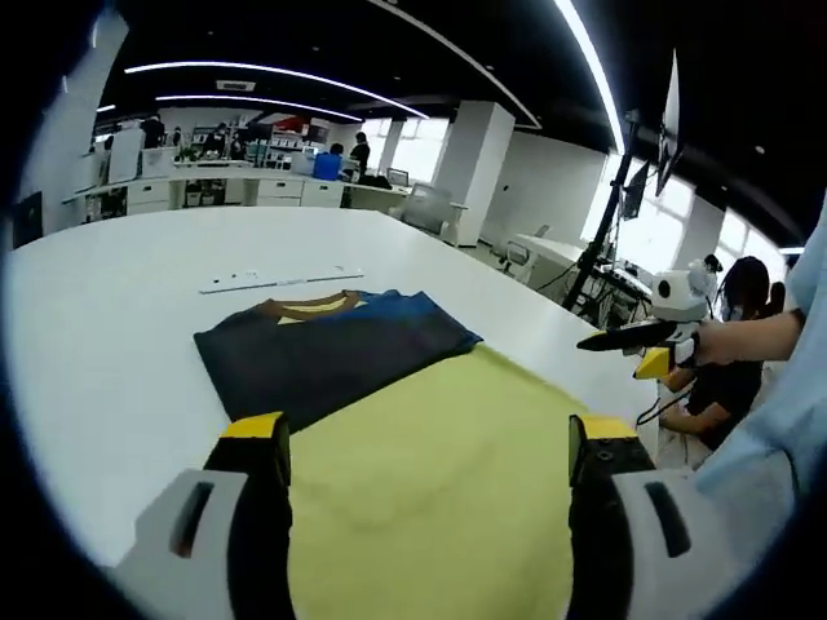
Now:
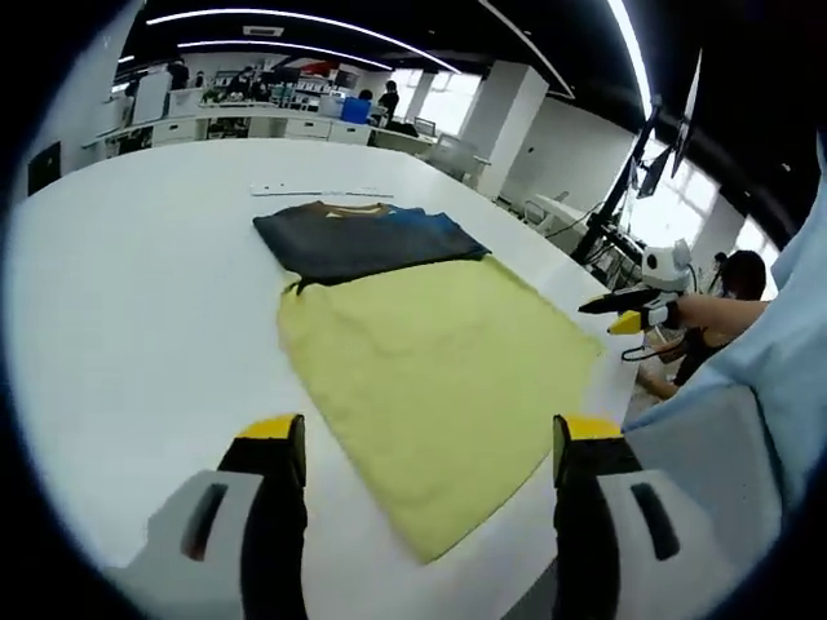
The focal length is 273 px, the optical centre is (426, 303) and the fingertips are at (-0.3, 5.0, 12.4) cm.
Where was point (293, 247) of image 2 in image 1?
[237, 380]
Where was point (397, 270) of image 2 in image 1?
[366, 399]
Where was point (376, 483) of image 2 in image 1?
out of view
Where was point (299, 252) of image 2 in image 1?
[243, 388]
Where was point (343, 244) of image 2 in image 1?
[296, 370]
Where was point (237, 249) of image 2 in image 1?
[176, 373]
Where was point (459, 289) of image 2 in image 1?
[449, 404]
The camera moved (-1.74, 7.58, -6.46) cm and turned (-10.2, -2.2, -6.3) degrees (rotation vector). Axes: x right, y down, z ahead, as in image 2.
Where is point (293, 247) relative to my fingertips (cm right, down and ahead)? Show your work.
Match in image 1: (237, 380)
Lens distortion: too large to triangulate
Depth by eye ~ 26.8 cm
Right of the camera ~ -14.5 cm
Down from the camera ~ -6.1 cm
Offset = (right, down, depth) - fingertips = (-14.5, -6.1, 26.8) - (-0.3, 5.0, 12.4) = (-14.2, -11.1, 14.4) cm
Between the fingers? no
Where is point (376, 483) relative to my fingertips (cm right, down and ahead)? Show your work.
Match in image 1: out of view, so can't triangulate
Depth by eye ~ 13.2 cm
Right of the camera ~ -2.9 cm
Down from the camera ~ 10.5 cm
Offset = (right, down, depth) - fingertips = (-2.9, 10.5, 13.2) - (-0.3, 5.0, 12.4) = (-2.6, 5.5, 0.8) cm
Between the fingers? no
